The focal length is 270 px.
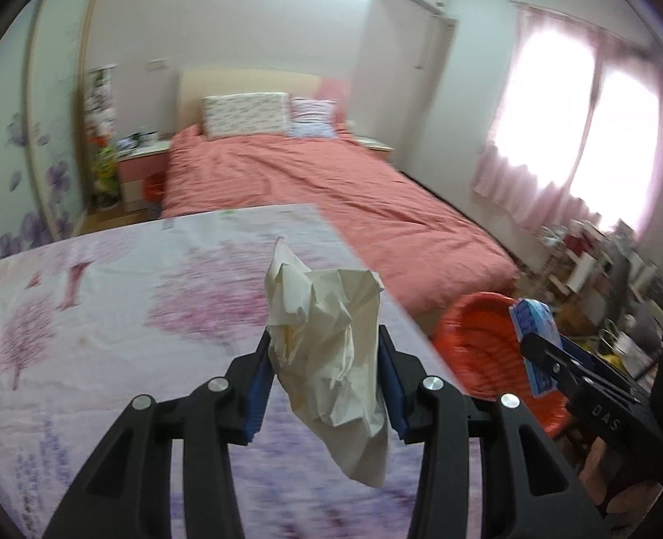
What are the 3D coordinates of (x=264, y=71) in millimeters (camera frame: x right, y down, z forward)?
(-519, -1554, 1628)

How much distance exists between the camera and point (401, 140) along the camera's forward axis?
2803 millimetres

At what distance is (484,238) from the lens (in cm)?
117.6

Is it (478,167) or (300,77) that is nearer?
(300,77)

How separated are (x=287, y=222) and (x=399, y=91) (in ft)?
9.07

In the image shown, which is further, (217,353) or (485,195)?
(485,195)

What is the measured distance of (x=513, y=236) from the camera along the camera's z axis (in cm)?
208.3

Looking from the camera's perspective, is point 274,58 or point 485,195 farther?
point 485,195

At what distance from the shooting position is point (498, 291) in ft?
3.46

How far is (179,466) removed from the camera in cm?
14.1

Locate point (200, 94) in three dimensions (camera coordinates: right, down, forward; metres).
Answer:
(-0.967, -1.305, 1.495)

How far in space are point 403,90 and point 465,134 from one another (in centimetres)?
81.7

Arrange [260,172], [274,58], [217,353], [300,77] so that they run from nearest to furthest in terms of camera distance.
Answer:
[217,353], [260,172], [274,58], [300,77]

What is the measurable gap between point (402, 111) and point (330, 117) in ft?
3.42

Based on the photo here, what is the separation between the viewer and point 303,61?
1754 mm

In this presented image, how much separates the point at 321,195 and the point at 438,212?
62.9 cm

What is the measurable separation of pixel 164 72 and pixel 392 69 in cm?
214.1

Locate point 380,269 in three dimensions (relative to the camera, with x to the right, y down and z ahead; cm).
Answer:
(14.7, 0.1, 78.8)

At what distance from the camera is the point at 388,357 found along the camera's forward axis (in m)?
0.09

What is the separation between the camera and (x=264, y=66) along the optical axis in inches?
64.72

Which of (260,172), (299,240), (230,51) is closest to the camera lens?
(299,240)

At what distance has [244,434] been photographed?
61mm

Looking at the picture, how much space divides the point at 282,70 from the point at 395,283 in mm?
2037
